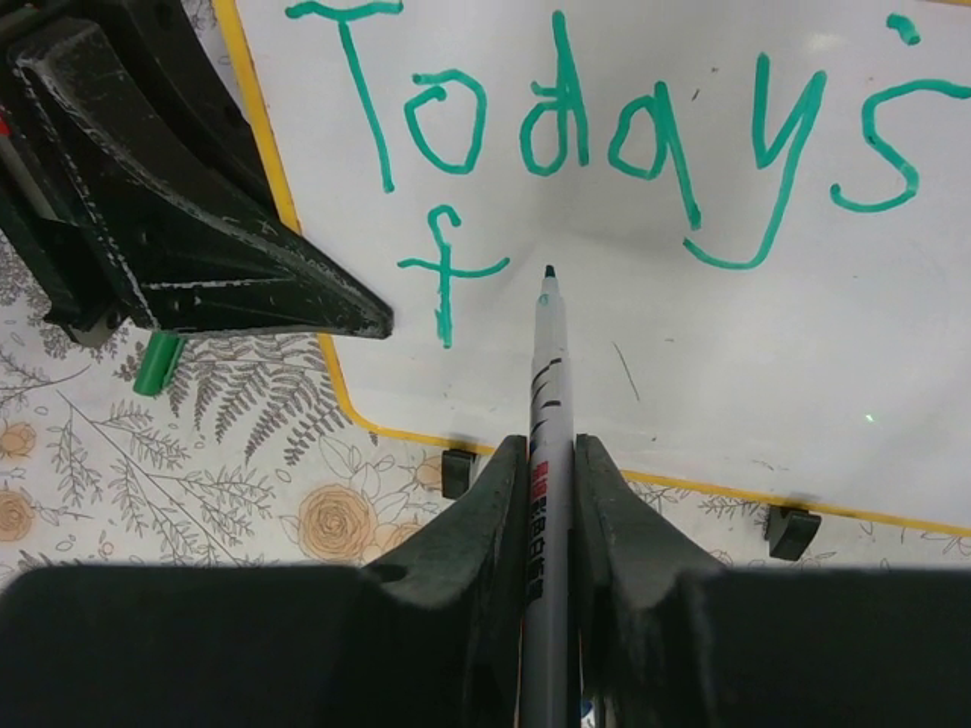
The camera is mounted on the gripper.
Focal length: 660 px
What's the actual width across the short green stroke at x=427, y=79? Give it in centimetres. Just the number.
2.1
Pick the nearer of the green marker at x=158, y=364 and the board at x=810, y=182.
board
From the camera, how far is the short green stroke at x=427, y=79? Give it in centimetres. Just the number.
16.5
